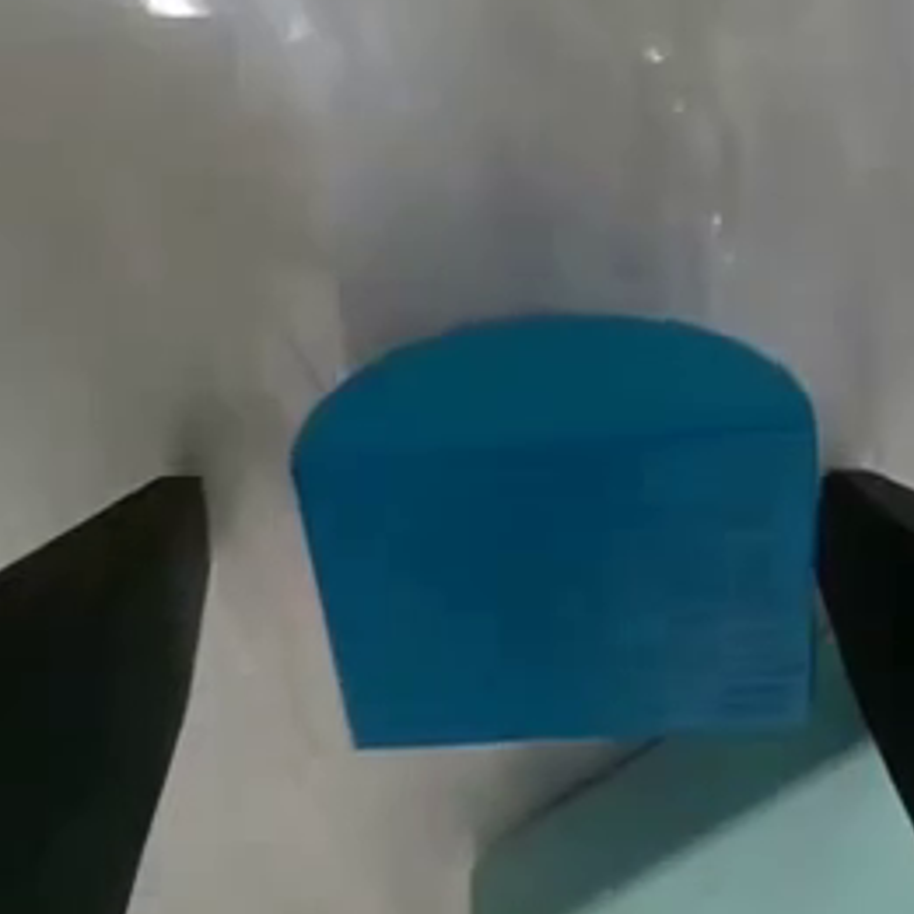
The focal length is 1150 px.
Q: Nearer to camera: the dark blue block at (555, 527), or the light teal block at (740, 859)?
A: The dark blue block
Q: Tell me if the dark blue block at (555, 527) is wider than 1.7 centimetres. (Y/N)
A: Y
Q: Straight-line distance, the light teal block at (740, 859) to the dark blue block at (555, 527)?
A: 47 millimetres
